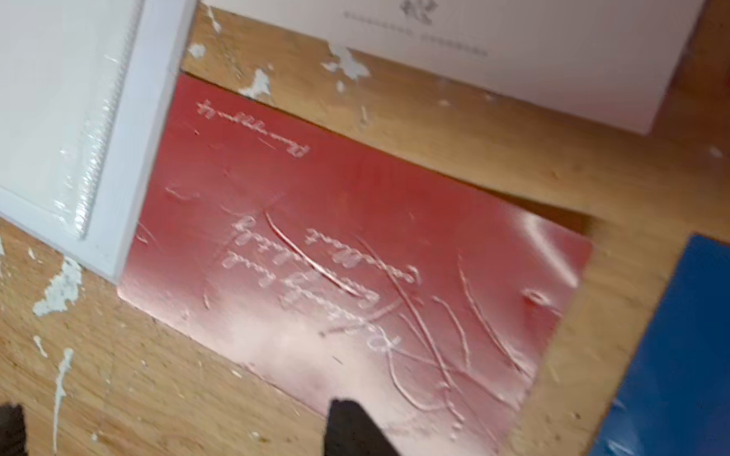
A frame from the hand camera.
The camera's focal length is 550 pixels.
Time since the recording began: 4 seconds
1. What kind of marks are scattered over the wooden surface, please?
White, paint-like flecks and smears
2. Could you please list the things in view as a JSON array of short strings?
["red card with white script", "pale card with a small emblem", "white item with a clear plastic cover", "blue flat item", "wooden surface", "dark gripper tips"]
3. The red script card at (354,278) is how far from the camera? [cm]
21.1 centimetres
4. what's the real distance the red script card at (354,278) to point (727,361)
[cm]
10.0 centimetres
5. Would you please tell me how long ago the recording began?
4 seconds ago
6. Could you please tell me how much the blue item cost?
I'm afraid the photo can't show how much the blue item cost.
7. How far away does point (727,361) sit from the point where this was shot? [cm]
20.1 centimetres
